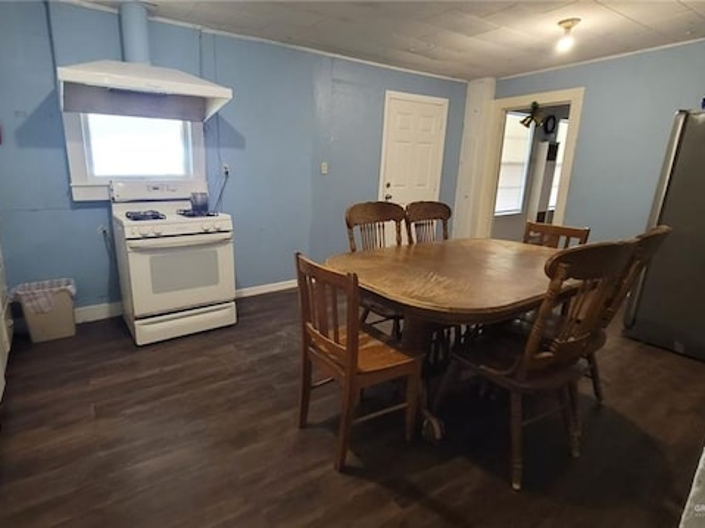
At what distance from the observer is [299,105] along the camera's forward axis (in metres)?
3.70

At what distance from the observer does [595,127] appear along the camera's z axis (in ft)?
13.7

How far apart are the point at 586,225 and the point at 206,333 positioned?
152 inches

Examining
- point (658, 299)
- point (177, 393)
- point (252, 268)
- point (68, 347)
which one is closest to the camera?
point (177, 393)

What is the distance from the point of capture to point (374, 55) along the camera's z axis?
388 centimetres

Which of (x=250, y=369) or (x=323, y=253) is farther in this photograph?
(x=323, y=253)

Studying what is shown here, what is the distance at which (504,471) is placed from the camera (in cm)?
177

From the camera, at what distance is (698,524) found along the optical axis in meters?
0.47

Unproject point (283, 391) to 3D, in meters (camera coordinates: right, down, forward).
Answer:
(-0.40, 0.73, 2.21)

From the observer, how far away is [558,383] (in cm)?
170

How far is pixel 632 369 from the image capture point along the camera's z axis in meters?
2.74

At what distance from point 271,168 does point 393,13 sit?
158 cm

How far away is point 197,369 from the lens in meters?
2.37

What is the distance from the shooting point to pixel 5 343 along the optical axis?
6.77 ft

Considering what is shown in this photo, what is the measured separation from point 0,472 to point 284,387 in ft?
4.33

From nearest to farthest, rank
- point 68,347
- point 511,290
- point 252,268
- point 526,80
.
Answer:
point 511,290, point 68,347, point 252,268, point 526,80

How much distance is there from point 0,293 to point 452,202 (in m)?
4.76

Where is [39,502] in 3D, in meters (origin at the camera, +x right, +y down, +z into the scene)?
(-1.19, 0.91, 1.37)

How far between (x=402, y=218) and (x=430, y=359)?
3.10 feet

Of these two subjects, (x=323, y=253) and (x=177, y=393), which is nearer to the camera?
(x=177, y=393)

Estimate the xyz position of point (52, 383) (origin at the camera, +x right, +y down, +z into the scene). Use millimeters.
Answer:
(-1736, 688, 2088)

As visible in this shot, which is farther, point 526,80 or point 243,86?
point 526,80

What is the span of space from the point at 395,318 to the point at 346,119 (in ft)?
8.37
